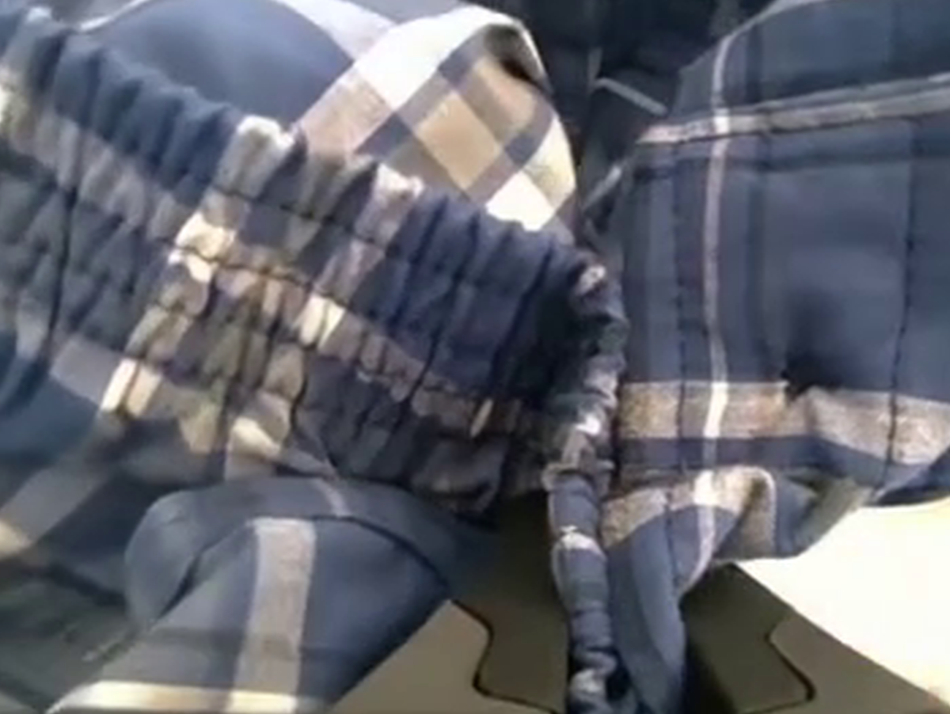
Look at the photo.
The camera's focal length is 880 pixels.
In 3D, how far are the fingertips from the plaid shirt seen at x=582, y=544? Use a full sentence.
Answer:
Distance from the claw tips to the plaid shirt seen at x=582, y=544 is estimated at 30 millimeters.
